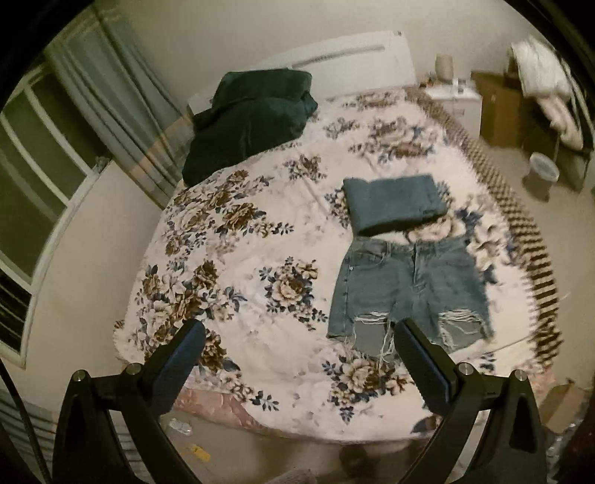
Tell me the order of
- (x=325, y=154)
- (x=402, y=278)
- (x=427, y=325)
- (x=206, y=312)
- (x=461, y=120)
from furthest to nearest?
(x=461, y=120), (x=325, y=154), (x=206, y=312), (x=402, y=278), (x=427, y=325)

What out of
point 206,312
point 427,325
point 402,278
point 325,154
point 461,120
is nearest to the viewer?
point 427,325

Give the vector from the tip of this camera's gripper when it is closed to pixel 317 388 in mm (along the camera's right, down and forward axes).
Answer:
(45, 296, 350)

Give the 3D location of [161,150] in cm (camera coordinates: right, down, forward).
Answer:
(-99.1, -73.0, 130.5)

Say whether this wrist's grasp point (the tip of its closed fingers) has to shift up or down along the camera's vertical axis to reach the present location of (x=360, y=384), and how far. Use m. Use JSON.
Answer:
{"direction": "down", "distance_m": 0.278}

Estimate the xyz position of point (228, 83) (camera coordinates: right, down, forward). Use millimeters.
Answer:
(-476, -1145, 1177)

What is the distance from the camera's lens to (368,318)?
0.509 meters

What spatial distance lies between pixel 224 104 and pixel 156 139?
1.855ft

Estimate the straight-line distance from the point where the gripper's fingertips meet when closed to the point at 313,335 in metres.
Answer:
0.446

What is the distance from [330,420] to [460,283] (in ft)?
1.513

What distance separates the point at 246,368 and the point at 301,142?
3.370 feet

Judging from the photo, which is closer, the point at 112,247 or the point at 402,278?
the point at 402,278

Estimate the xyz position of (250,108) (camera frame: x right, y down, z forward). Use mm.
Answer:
(-270, -802, 1065)

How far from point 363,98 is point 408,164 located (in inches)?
31.71

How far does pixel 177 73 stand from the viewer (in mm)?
1193

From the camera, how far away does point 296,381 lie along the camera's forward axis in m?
0.502

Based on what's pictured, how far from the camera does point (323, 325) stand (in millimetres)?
545

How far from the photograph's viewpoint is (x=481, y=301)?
41.5 centimetres

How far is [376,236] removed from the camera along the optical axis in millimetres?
624

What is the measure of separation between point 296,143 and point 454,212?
0.835 metres

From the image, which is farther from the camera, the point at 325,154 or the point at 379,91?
the point at 379,91

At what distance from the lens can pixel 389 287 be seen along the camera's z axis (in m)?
0.527

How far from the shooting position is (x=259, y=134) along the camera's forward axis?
3.569ft

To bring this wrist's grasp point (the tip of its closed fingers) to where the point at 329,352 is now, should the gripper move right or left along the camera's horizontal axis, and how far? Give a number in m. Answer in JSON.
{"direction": "right", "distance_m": 0.073}

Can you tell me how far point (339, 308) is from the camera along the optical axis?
0.548 m

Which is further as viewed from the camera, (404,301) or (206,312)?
(206,312)

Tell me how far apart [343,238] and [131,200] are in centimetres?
134.1
